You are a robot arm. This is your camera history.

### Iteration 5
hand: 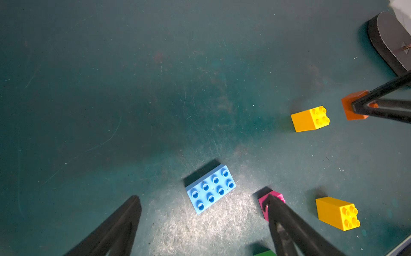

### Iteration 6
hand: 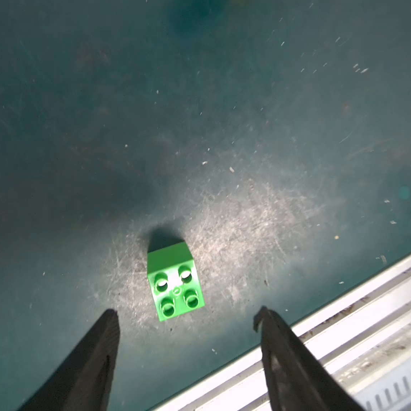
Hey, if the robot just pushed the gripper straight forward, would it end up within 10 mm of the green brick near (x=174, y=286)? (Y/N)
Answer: N
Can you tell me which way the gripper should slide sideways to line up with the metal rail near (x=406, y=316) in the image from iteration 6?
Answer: right
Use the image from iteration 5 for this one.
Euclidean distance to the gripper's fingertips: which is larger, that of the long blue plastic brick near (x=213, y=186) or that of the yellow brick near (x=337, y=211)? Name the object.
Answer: the yellow brick
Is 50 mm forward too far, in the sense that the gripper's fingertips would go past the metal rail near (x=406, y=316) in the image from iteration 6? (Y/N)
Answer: N
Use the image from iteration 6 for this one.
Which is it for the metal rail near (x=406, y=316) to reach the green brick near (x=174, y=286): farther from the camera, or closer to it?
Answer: closer
